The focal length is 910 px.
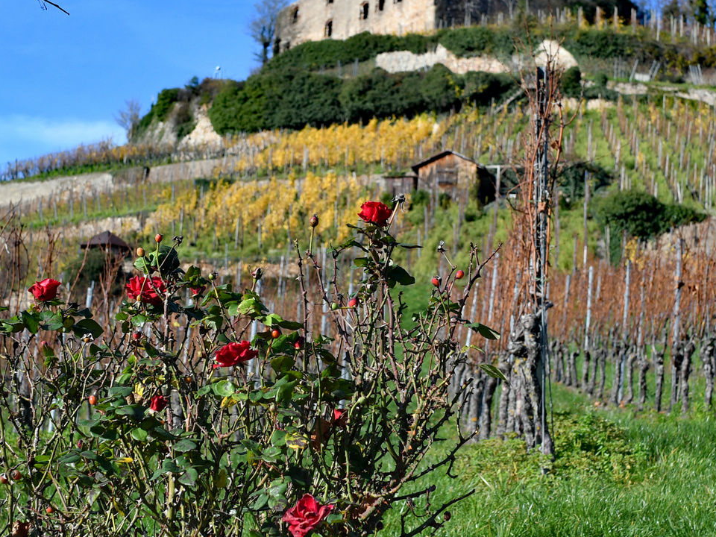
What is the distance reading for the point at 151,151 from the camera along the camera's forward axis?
45.9m

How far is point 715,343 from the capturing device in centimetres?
1280

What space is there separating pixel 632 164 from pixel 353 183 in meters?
9.92

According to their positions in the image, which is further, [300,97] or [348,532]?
[300,97]

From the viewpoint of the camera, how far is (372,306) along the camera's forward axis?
2.36 meters

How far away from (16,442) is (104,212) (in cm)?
3583

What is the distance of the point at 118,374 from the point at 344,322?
61 centimetres

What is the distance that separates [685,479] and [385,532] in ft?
6.70

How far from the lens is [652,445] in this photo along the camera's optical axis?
6388 mm

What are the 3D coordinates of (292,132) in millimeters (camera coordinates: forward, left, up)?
(44436, 3185, 6655)

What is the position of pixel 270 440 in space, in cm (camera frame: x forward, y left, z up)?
(207, 20, -39)

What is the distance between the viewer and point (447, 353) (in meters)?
2.27

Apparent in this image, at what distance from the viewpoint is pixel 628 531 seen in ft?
13.0

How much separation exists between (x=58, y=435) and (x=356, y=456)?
0.70 meters

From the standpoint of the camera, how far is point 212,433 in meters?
2.07

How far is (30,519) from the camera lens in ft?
7.01

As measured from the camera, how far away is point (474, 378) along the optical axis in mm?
2157

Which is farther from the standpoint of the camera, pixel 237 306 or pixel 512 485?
pixel 512 485

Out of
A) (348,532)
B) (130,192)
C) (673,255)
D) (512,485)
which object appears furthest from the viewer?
(130,192)

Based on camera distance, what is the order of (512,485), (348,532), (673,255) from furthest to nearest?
(673,255) > (512,485) > (348,532)

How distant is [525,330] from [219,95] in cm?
4354

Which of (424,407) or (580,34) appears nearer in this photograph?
(424,407)

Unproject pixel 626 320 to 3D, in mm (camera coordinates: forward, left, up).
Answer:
(14389, -4273, -823)
